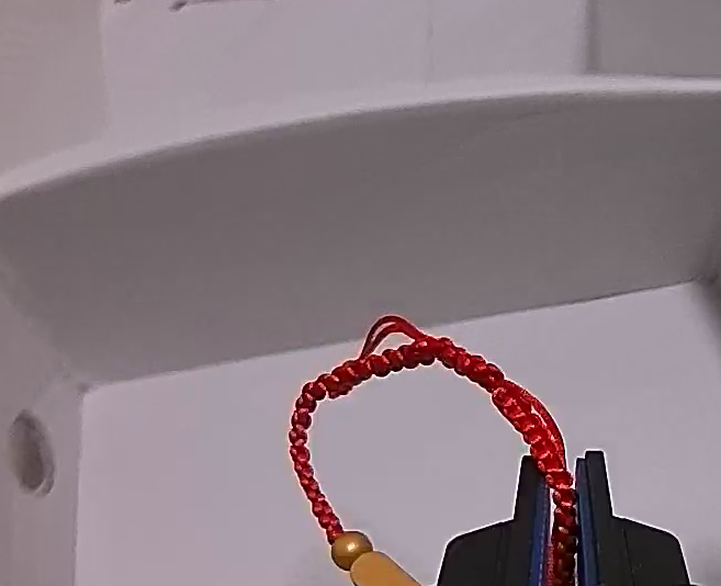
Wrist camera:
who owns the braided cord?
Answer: Can't tell who owns it from the photo.
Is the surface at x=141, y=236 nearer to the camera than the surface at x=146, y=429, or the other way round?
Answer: the surface at x=141, y=236
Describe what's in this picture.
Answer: A black gripper with blue inner pads is holding a red braided cord loop with a gold-colored bead and a tan piece attached, in front of a white box-like container with a round hole in its side.
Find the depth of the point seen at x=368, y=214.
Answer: 10.3 inches
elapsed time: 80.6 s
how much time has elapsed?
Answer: 80.6 s have elapsed.
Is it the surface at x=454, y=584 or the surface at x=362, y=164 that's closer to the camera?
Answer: the surface at x=454, y=584
